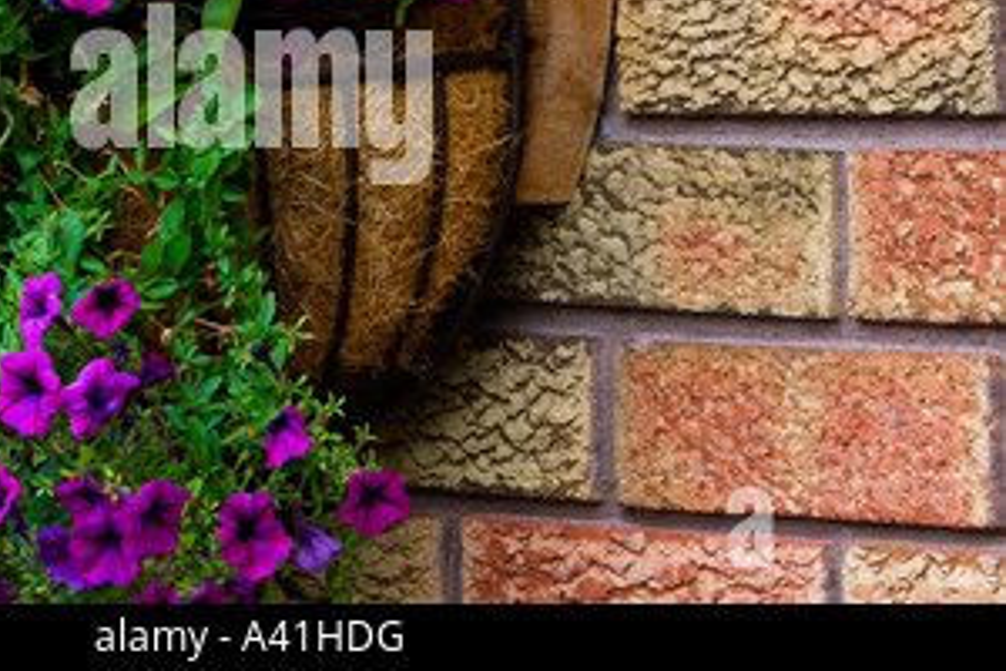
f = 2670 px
Q: Would a 0.08 m slot accommodate the dark purple flower seen at <253, 535> widthwise?
A: yes
Q: Guess the length of the textured brick seen at <809, 431>. [meters] Roughly is fine. Answer in a sentence.
A: I make the textured brick seen at <809, 431> about 0.2 m.
Q: What is the true 3D distance from the textured brick seen at <809, 431> to the dark purple flower seen at <253, 535>? [meters] Roughly is fine. Tell me briefly.
A: ~0.4 m
Q: Which has more distance from the camera: the textured brick seen at <809, 431> or the purple flower seen at <28, 394>? Answer in a sentence.
A: The textured brick is the more distant one.
Q: What's the distance to the dark purple flower seen at <253, 535> from the camera position? [meters] Roughly is fine. Answer in a sentence.
A: Its depth is about 1.4 m.
